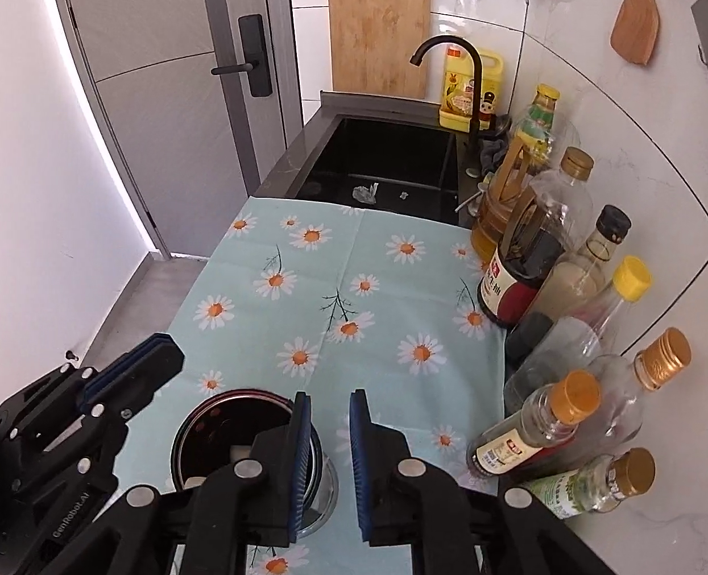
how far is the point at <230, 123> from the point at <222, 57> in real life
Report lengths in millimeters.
~252 mm.
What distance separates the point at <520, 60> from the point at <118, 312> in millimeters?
~1957 mm.
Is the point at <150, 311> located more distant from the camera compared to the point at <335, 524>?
Yes.
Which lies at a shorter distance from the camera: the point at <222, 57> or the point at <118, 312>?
The point at <222, 57>.
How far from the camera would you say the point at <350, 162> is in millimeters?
~968 mm.
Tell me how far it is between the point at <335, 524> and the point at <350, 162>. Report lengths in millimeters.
~901 mm.
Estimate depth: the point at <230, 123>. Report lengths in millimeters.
~1056 mm.
